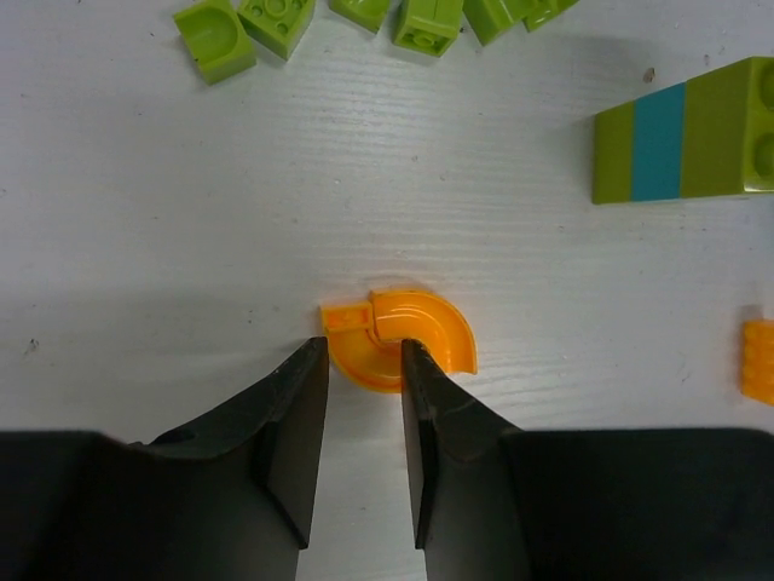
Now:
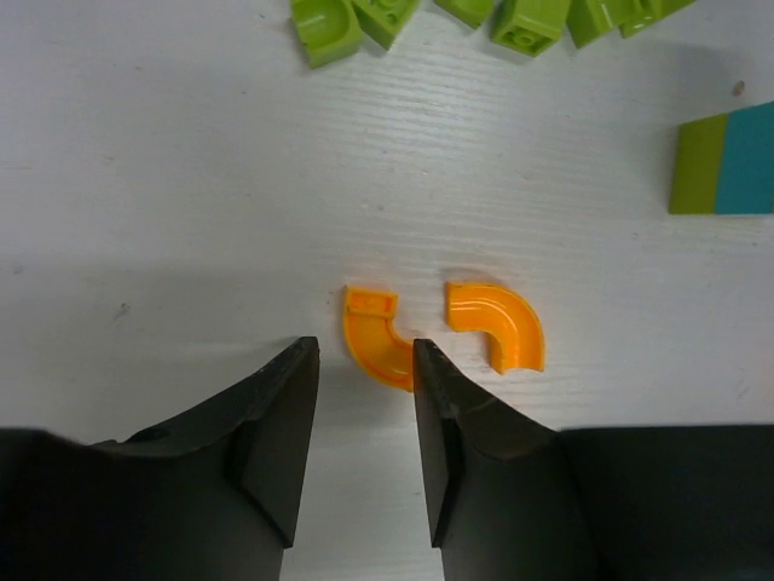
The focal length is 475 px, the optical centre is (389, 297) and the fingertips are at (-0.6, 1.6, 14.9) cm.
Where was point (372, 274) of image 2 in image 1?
[295, 288]
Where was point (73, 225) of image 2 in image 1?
out of view
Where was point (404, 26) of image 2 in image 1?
[301, 34]
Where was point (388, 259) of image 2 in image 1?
[308, 272]
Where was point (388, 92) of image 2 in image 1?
[292, 103]
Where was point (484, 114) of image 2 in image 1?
[393, 118]
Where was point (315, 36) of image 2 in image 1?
[204, 51]
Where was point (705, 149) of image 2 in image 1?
[618, 137]
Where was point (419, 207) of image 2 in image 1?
[334, 217]
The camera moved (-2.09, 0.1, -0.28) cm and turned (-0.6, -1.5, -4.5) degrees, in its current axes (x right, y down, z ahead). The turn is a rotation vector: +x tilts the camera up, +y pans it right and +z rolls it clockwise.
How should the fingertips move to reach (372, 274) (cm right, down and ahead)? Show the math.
Match in image 1: (295, 288)
Lens distortion: small
With the camera's turn undone = (295, 288) rotated by (0.6, 1.5, 4.5) degrees = (309, 276)
Parallax in x = 309 - 372 = -63 px
Pixels from centre = 309 - 389 = -80 px
Depth = (focal length * move right - pixels from centre * move ahead) / parallax = (475 * (-2.09) - (-80) * (-0.28)) / (-63) = (-992.75 - 22.4) / (-63) = -1015.15 / (-63) = 16.1 cm
Right of the camera = (x - centre x) * depth / focal length = (372 - 389) * 16.1 / 475 = -0.6 cm
Down from the camera = (y - centre y) * depth / focal length = (274 - 297) * 16.1 / 475 = -0.8 cm
Offset = (right, down, depth) - fingertips = (-0.6, -0.8, 16.1) - (-0.6, 1.6, 14.9) = (0.0, -2.4, 1.2) cm
If I closed now, would that point be between the fingertips? no
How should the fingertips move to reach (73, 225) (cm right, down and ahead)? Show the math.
Match in image 1: out of view, so can't triangulate
Depth by eye ≈ 13.7 cm
Right of the camera ≈ -9.3 cm
Down from the camera ≈ -2.1 cm
Offset = (right, down, depth) - fingertips = (-9.3, -2.1, 13.7) - (-0.6, 1.6, 14.9) = (-8.7, -3.7, -1.2) cm
If I closed now, would that point be between the fingertips? no
